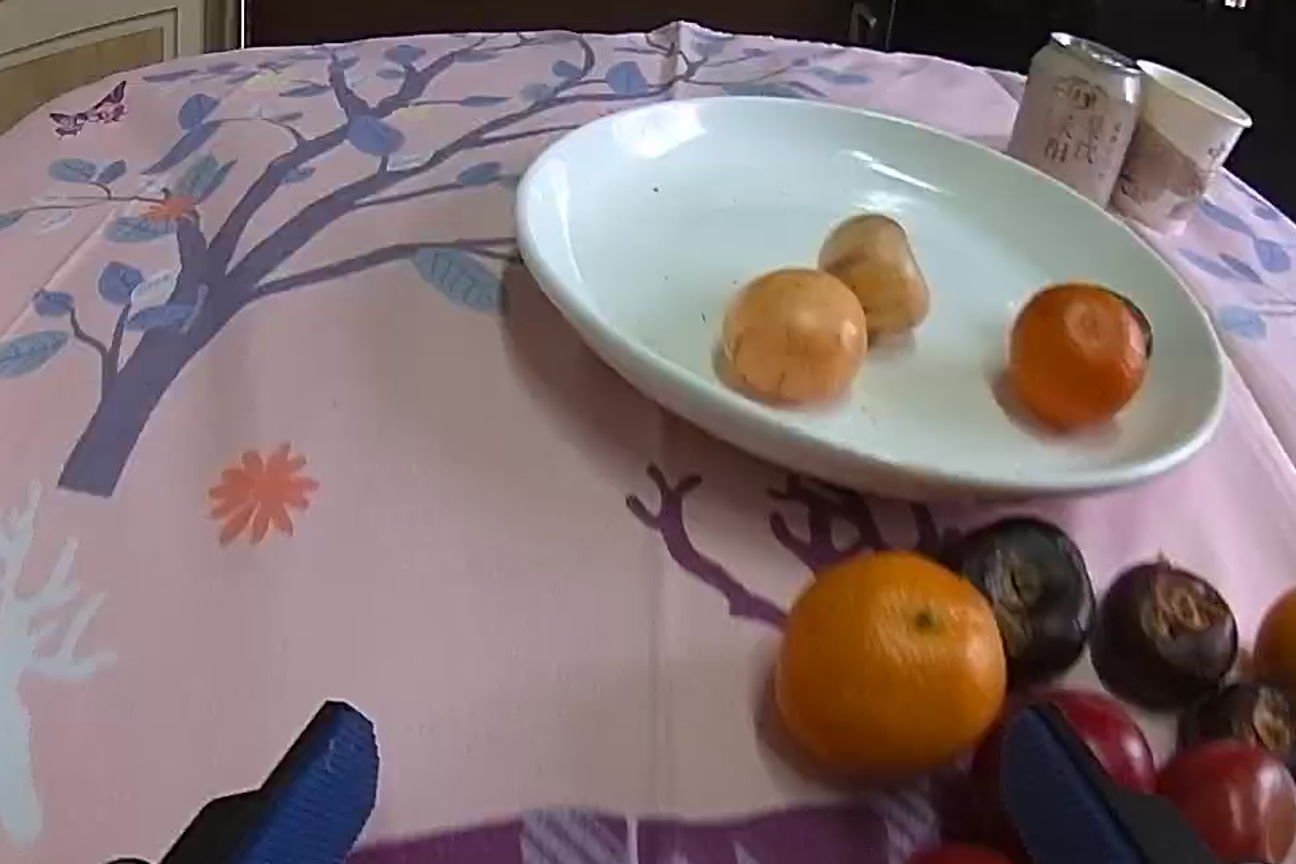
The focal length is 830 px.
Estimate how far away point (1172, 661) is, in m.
0.18
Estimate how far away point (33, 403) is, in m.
0.21
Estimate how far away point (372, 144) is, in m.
0.35
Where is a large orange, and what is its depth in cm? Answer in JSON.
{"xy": [890, 674], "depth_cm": 14.5}
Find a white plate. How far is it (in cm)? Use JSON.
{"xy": [650, 212], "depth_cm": 31.4}
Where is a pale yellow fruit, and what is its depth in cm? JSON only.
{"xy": [869, 248], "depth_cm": 24.7}
